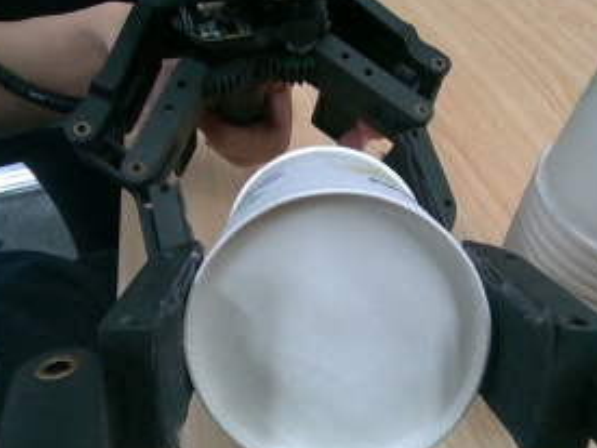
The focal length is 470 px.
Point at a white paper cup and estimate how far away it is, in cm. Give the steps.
Position in the image: (338, 317)
Edges: (230, 220), (441, 440)
Span in pixels = √((441 - 230)² + (440 - 220)²) = 305 px
Physical span ≈ 5.3 cm
Distance from the camera = focal length × physical span / span in pixels = 470 × 5.3 / 305 = 8.2 cm
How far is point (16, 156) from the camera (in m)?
0.417
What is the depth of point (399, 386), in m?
0.083
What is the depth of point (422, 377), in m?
0.083
